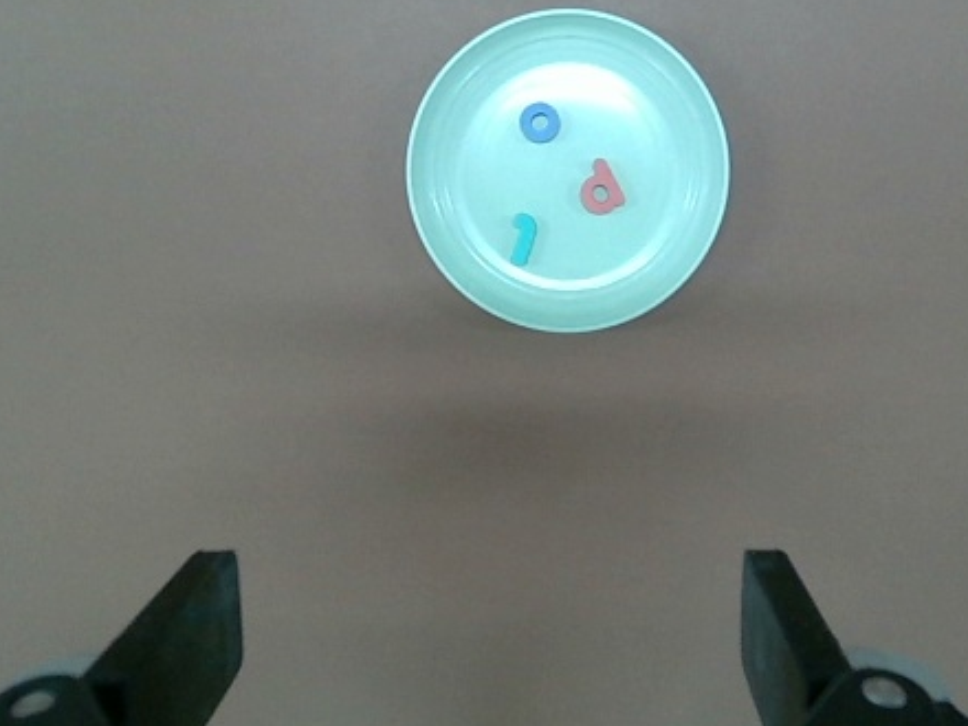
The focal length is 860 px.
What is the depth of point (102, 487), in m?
0.580
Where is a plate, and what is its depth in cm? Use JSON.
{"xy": [568, 166], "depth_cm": 54.1}
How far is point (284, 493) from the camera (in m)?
0.579
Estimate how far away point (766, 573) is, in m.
0.138
